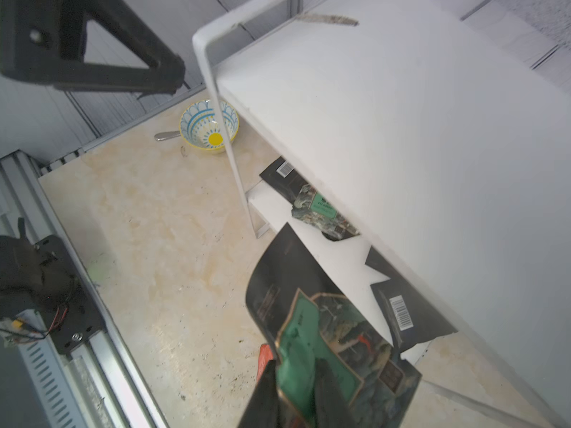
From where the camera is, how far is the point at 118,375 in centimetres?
39.5

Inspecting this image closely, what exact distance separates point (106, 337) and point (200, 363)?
16.6 cm

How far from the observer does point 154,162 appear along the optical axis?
541mm

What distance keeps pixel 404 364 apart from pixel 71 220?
61.2cm

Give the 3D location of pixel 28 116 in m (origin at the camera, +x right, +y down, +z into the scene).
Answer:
(-0.483, -0.170, 0.494)

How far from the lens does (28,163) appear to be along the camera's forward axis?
1.719 feet

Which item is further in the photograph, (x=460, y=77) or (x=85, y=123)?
(x=85, y=123)

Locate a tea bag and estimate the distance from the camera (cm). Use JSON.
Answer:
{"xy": [349, 344], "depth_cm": 9.2}

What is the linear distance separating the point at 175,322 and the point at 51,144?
1.482 feet

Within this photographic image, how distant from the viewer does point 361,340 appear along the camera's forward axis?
94 millimetres

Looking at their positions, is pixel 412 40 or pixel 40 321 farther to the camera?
pixel 40 321

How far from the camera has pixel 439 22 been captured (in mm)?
198

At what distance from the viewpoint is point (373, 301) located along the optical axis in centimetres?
28.2

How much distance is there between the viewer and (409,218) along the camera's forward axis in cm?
13.7

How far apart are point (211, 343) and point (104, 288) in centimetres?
21.8

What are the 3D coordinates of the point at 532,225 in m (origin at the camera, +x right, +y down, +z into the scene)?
(0.150, 0.006, 0.136)

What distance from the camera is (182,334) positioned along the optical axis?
1.371 feet

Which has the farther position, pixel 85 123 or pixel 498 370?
pixel 85 123
